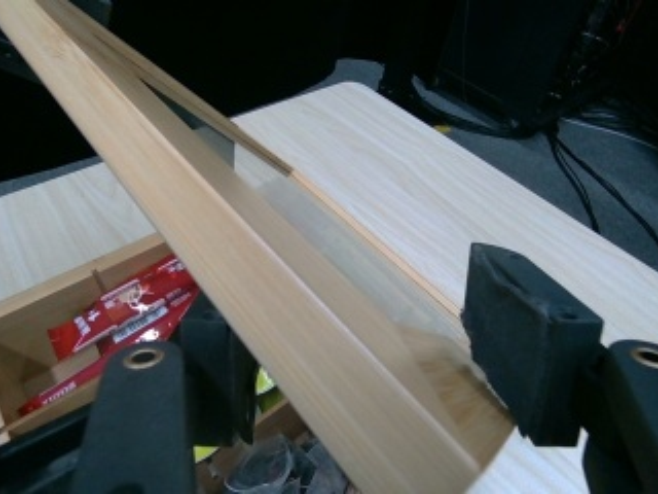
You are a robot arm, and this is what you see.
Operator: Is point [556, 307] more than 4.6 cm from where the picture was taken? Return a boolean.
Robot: True
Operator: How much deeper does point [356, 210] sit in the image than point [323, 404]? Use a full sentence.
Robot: From the camera, point [356, 210] is more distant than point [323, 404] by 37.9 cm.
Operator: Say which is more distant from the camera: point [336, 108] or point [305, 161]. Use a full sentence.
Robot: Of point [336, 108] and point [305, 161], the one sitting further away is point [336, 108].
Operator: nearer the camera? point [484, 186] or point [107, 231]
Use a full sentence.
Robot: Of point [484, 186] and point [107, 231], the shallower in depth is point [107, 231].
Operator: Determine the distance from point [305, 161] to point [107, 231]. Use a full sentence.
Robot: The real-world distance between point [305, 161] and point [107, 231] is approximately 21.0 cm.
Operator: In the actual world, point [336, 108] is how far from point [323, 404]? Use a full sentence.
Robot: The distance separating point [336, 108] and point [323, 404] is roughly 54.5 cm.
